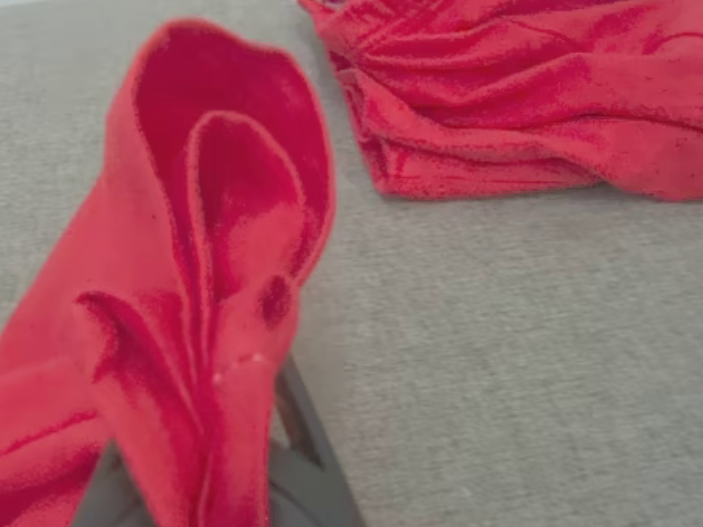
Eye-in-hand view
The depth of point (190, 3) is 35 centimeters.
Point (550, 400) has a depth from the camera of 19 centimeters.
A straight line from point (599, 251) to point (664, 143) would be 4 centimeters long.
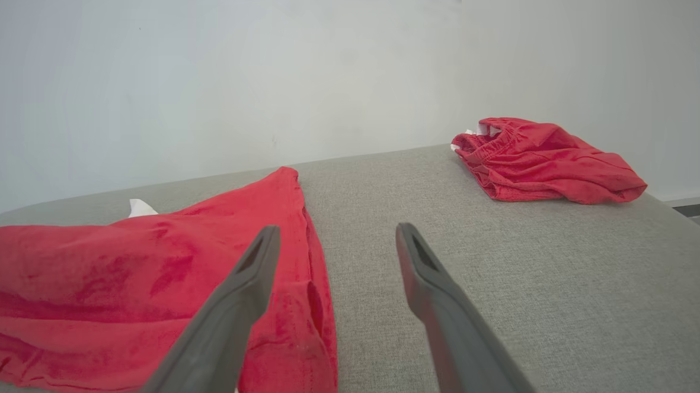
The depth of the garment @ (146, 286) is 21 centimeters.
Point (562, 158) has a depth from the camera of 32 centimeters.
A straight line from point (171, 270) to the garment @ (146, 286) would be 2 centimeters long.
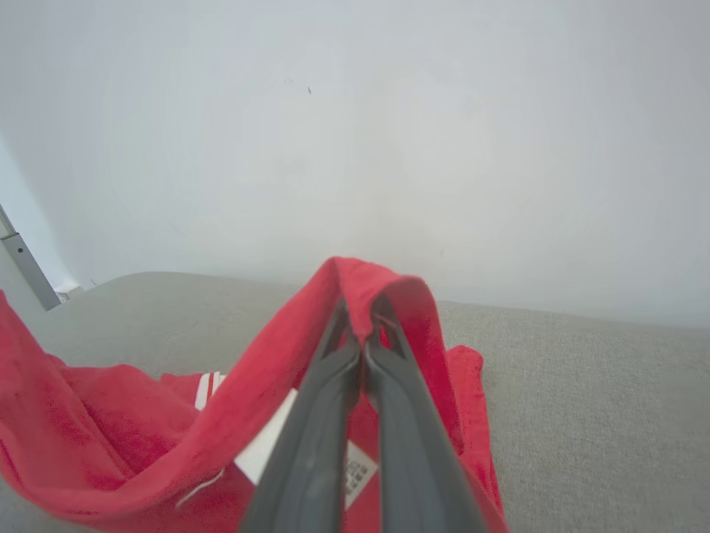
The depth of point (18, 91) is 86 centimeters.
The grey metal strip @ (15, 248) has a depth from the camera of 108 centimeters.
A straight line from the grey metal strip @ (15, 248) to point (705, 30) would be 154 centimeters long.
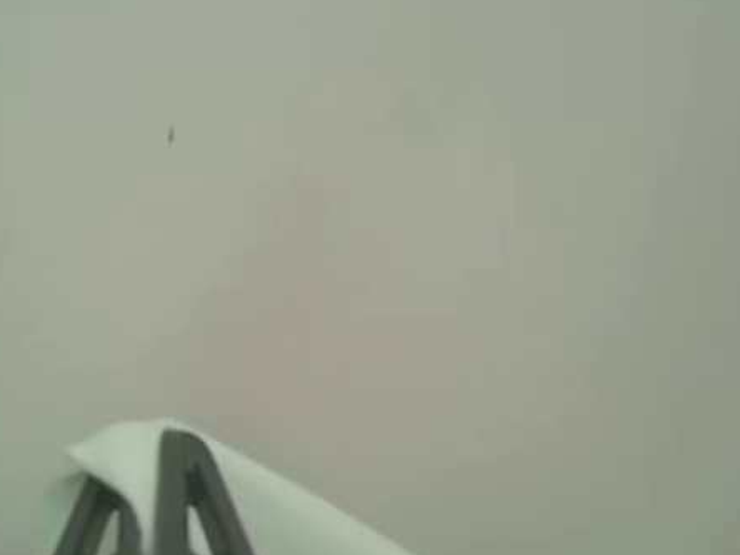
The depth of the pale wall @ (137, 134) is 50 centimeters.
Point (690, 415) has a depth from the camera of 71 centimeters.
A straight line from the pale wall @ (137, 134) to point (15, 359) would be 16 centimeters long.
